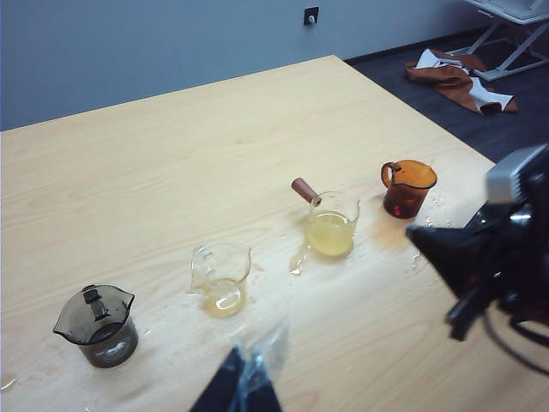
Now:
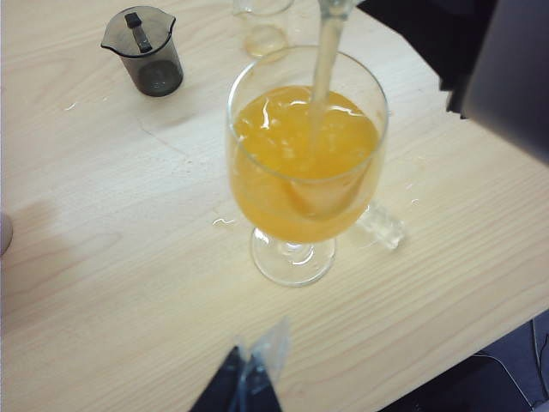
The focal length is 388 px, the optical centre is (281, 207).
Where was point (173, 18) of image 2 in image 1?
[132, 295]
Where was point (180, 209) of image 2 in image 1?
out of view
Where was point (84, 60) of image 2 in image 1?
[34, 328]
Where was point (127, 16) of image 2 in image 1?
[86, 294]
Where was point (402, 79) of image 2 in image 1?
[357, 330]
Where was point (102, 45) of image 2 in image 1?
[54, 330]
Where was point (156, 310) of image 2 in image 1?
out of view
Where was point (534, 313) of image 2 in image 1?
out of view
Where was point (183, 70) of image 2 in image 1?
[138, 335]
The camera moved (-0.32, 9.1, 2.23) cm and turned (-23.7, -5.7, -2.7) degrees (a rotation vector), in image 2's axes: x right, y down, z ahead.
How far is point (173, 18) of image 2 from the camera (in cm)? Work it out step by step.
Match in image 1: (132, 295)
Lens distortion: small
Corrected for the turn = (132, 295) rotated by (23.7, 5.7, 2.7) degrees = (176, 126)
Parallax in y = 126 − 18 = 108 px
Pixels from centre = 126 − 207 = -81 px
Depth = (focal length × move down − pixels from centre × move ahead) ÷ parallax = (388 × 9.1 − (-81) × 2.23) ÷ 108 = (3530.8 − (-180.63)) ÷ 108 = 3711.43 ÷ 108 = 34.4 cm
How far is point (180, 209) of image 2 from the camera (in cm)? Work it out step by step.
Match in image 1: out of view, so can't triangulate
Depth ≈ 35.1 cm
